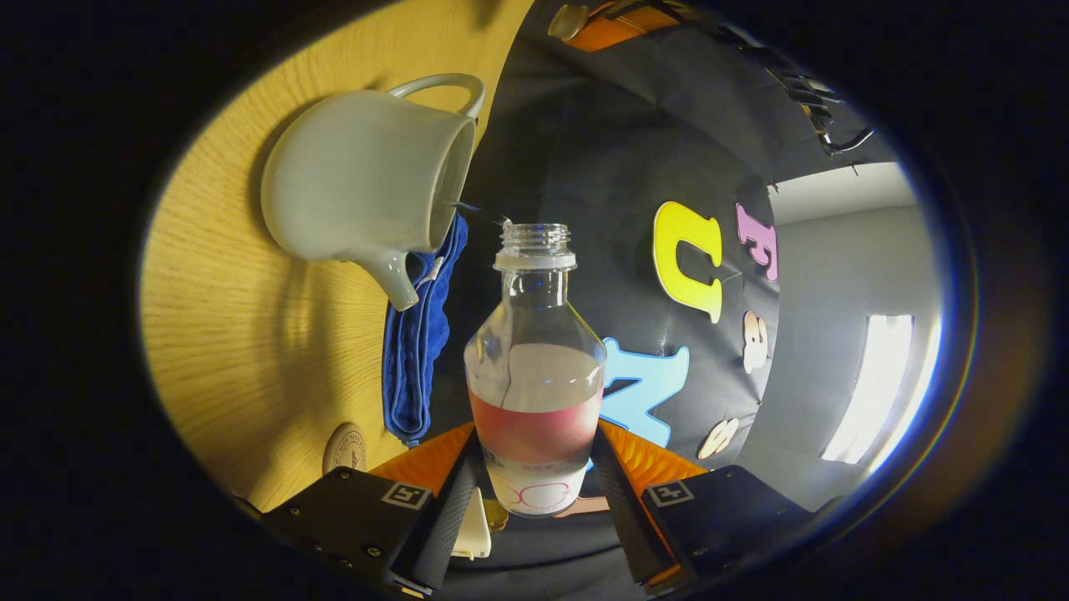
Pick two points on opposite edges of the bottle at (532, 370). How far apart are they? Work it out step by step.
Actual size ≈ 5.0 cm
Endpoints: (466, 370), (603, 370)
Size in the image = 603 − 466 = 137 px
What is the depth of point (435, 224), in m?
0.11
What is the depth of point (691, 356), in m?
0.66
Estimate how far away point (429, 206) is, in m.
0.06
